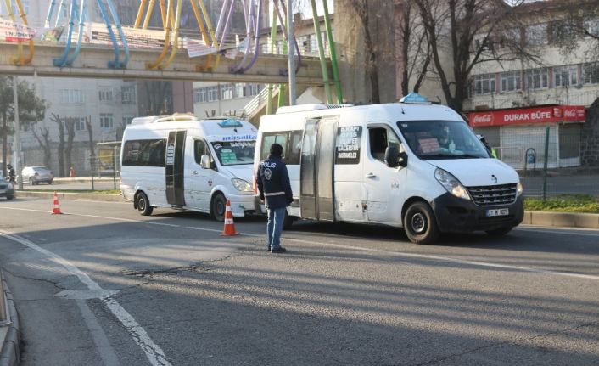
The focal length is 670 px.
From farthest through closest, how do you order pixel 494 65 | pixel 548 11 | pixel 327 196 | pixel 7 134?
1. pixel 7 134
2. pixel 494 65
3. pixel 548 11
4. pixel 327 196

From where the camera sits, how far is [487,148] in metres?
12.5

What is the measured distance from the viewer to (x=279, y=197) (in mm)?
10836

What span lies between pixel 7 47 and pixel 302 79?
1768 centimetres

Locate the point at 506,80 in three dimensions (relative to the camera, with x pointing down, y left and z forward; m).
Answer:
(-7.90, -15.96, 51.66)

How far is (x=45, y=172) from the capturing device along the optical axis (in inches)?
2224

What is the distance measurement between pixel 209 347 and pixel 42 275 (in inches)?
201

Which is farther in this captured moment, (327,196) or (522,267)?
(327,196)

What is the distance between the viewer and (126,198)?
20.3m

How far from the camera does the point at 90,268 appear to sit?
10367mm

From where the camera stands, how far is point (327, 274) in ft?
29.4

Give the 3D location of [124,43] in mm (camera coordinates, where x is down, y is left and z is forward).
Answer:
(-6746, 8495, 32562)

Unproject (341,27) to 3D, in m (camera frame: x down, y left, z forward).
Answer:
(-9.35, -2.53, 40.44)

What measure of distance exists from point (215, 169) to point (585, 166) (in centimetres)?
1532

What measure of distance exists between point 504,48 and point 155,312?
31.5 meters

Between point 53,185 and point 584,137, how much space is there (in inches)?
1548

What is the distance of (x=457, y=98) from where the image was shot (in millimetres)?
35906

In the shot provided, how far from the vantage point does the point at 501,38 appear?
32656 mm

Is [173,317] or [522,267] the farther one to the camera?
[522,267]

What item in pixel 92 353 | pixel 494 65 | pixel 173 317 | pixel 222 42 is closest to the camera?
pixel 92 353

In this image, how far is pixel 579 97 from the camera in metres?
47.8

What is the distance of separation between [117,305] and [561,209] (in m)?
10.4
